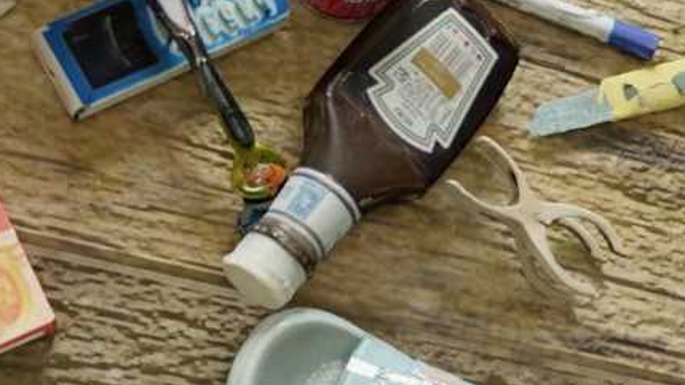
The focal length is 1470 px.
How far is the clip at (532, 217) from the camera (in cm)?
77.4
